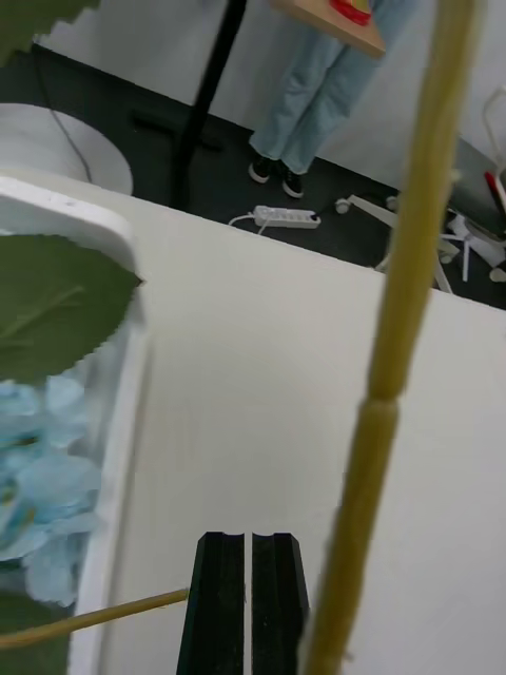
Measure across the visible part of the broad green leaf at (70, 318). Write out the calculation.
Real span ≈ 6.8 cm
Edges: (70, 240), (70, 368)
Span in the image = 368 - 240 = 128 px
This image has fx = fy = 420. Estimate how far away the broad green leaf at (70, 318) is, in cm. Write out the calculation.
Depth = focal length * real span / span in the image = 420 * 6.8 / 128 = 22.3 cm
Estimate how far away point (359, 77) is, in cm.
152.6
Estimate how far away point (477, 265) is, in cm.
230.5
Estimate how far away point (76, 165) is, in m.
1.32
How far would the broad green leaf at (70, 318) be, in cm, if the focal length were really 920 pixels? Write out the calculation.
Depth = focal length * real span / span in the image = 920 * 6.8 / 128 = 48.9 cm
